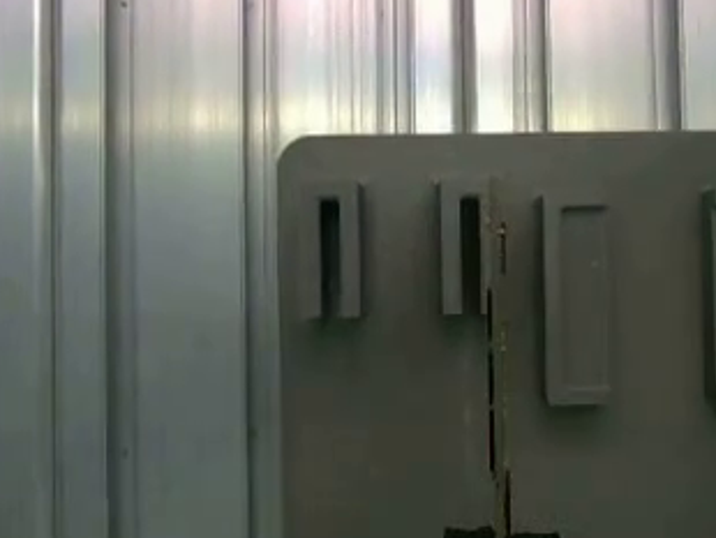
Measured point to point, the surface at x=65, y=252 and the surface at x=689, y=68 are 19 cm apart.
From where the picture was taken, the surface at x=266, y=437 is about 27 cm away.
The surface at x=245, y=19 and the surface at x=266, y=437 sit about 12 cm from each other.
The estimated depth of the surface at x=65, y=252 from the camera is 27 cm.
